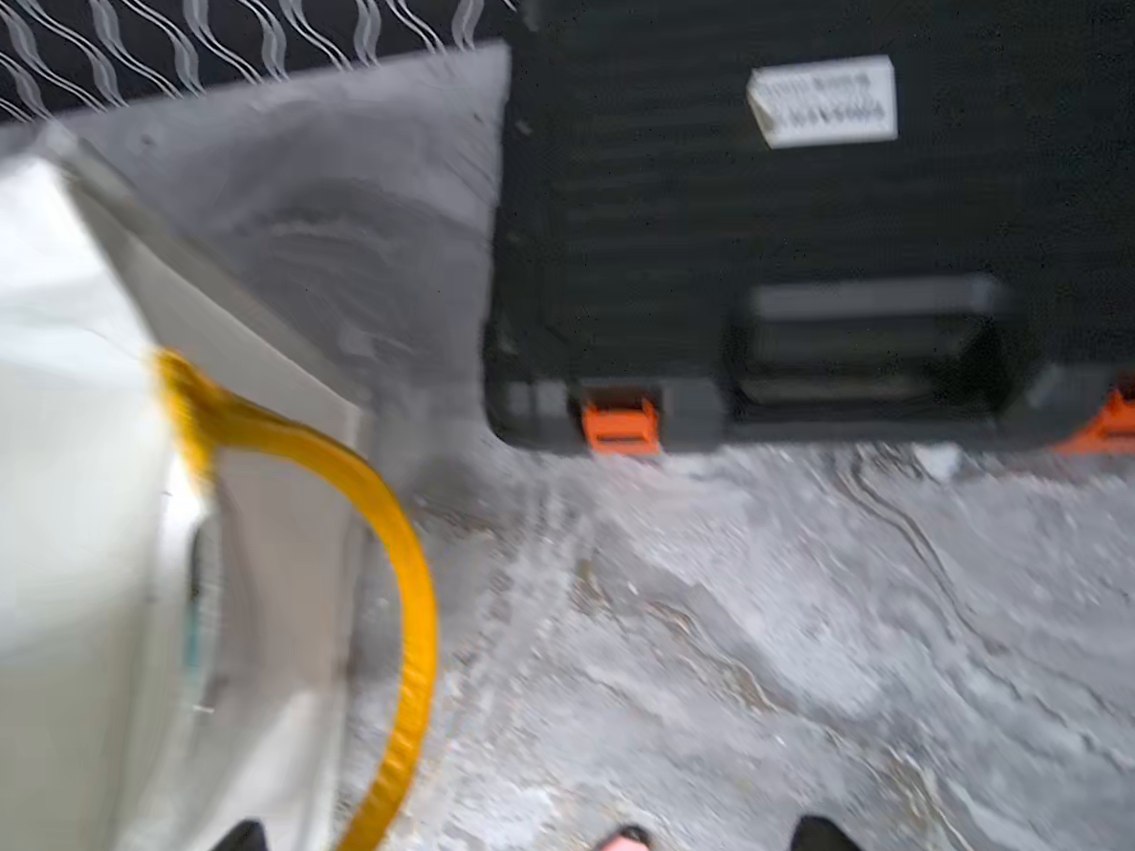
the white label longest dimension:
7.0 cm
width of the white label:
4.3 cm
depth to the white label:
33.1 cm
